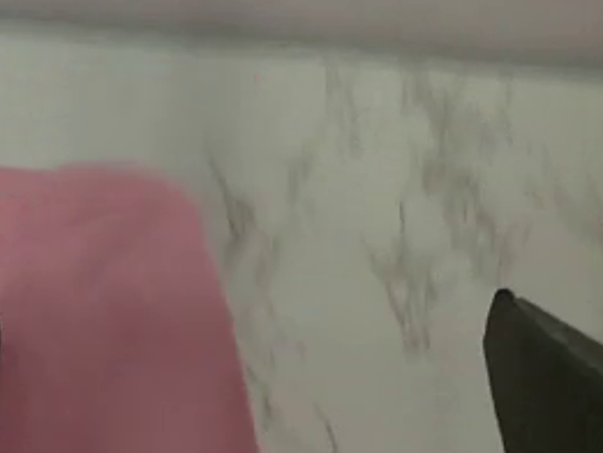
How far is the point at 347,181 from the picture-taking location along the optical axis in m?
0.427

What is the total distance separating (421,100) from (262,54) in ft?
0.265

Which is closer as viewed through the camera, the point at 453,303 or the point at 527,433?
the point at 527,433

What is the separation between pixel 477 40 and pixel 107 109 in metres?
0.181

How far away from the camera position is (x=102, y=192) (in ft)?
1.350

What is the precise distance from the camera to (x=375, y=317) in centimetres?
41.2

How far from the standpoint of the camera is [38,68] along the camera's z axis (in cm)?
42.4

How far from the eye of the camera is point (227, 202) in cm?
41.8

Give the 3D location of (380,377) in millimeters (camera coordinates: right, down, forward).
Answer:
(34, 67, 405)

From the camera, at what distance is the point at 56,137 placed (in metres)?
0.417

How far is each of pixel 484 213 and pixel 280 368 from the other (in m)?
0.121

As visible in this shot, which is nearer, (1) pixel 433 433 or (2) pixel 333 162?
(1) pixel 433 433

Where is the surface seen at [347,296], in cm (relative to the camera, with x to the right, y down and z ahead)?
(2.0, 3.2, 41.3)

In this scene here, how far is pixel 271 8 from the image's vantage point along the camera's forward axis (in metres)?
0.414

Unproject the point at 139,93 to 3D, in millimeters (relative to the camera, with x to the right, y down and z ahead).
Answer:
(-77, -64, 427)

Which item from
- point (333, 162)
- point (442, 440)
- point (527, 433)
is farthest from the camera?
point (333, 162)

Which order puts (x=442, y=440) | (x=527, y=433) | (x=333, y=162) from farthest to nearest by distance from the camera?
1. (x=333, y=162)
2. (x=442, y=440)
3. (x=527, y=433)

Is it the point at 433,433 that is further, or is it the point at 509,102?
the point at 509,102

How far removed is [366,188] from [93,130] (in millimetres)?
131

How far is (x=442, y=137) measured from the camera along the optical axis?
0.439m

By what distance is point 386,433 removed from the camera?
0.399 meters

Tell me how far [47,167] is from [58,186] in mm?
11
